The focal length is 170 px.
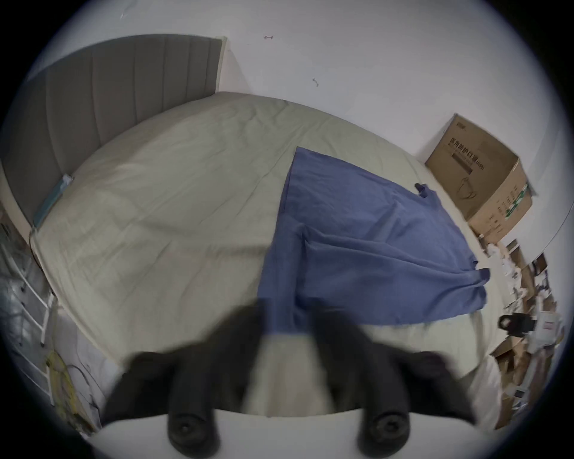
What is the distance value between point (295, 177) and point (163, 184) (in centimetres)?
23.2

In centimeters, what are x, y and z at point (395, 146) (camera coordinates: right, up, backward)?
(67.9, 52.2, -84.0)

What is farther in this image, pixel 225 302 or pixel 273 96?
pixel 273 96

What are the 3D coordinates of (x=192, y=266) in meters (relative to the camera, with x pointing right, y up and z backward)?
(-0.102, -0.039, -0.162)

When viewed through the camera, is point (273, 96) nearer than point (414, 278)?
No

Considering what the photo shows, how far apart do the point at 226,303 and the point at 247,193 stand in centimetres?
16.2

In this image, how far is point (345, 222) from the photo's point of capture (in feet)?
0.848

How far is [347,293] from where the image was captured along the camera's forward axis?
16.9 centimetres

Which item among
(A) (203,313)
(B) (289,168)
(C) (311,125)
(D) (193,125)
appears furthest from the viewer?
(C) (311,125)

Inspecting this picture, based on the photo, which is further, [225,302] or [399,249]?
[399,249]

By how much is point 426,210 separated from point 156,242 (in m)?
0.607

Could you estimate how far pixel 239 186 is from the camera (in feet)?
0.838

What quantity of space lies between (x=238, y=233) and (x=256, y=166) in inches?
6.07

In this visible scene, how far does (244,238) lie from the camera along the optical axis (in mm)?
201

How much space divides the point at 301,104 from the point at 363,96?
0.378 m

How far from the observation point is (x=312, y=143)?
43.3cm

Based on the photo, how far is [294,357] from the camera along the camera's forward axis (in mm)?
133

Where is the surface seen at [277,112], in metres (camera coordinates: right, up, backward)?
(-0.038, 0.481, -0.585)

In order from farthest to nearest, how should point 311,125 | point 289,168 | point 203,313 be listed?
point 311,125 > point 289,168 > point 203,313

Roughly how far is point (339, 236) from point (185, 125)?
500 millimetres

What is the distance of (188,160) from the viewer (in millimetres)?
271

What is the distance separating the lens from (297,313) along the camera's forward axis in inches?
5.67

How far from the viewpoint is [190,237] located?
18.3cm
